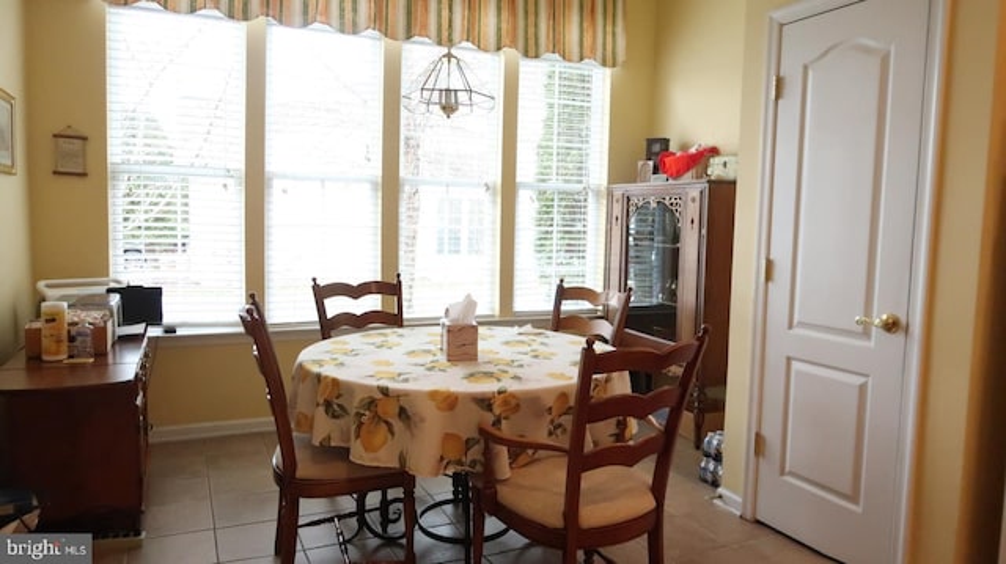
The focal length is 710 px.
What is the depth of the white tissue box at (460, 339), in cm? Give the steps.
Endpoints: (459, 323), (459, 362)
True size ≈ 14.3 cm
Apparent size = 362 - 323 = 39 px
Distance = focal length · true size / apparent size = 710 · 14.3 / 39 = 260.3 cm
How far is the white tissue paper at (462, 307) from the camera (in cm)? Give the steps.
Endpoints: (445, 309), (476, 309)
True size ≈ 11.5 cm
Apparent size = 476 - 445 = 31 px
Distance = focal length · true size / apparent size = 710 · 11.5 / 31 = 263.4 cm
